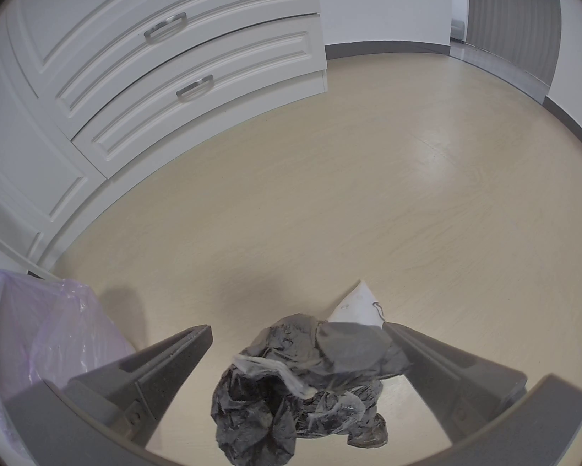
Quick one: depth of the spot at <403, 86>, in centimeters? 50.0 centimeters
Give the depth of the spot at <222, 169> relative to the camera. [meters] 0.410 meters
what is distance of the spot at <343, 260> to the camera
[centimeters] 23.7 centimeters
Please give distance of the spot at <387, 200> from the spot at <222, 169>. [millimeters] 361 millimeters
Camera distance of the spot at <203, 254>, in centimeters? 29.2 centimeters
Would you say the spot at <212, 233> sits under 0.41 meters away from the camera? Yes
